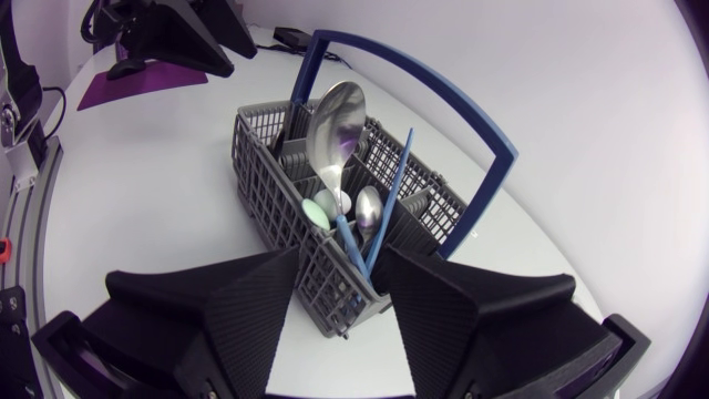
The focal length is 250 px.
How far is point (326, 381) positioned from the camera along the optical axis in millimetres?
175

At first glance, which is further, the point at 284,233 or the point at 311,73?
the point at 311,73

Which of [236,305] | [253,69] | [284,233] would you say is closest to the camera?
[236,305]

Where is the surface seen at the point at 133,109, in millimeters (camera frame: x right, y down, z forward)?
(-421, -155, 353)

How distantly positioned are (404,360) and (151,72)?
0.798 meters

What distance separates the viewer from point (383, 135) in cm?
28.7

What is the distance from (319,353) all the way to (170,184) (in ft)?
0.884

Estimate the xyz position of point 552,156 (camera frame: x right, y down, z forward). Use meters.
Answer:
(0.502, -0.073, 0.452)

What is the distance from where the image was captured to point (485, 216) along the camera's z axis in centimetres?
44.0

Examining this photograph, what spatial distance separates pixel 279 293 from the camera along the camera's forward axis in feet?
0.308

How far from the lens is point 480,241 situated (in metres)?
0.381

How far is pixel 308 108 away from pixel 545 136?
1.821 ft

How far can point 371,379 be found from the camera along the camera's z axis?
186 mm

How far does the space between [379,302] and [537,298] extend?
12.2 cm

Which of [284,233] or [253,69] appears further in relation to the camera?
[253,69]

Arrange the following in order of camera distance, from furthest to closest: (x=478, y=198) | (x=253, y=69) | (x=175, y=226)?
1. (x=253, y=69)
2. (x=175, y=226)
3. (x=478, y=198)

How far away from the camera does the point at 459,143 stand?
65.3cm

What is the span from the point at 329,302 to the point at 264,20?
5.788 ft

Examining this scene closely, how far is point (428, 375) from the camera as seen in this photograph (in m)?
0.061

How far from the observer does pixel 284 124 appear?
0.280 meters

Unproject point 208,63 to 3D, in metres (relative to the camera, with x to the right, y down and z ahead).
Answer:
(-0.096, -0.087, 0.144)

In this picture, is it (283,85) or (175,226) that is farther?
(283,85)

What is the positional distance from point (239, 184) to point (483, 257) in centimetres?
37.5
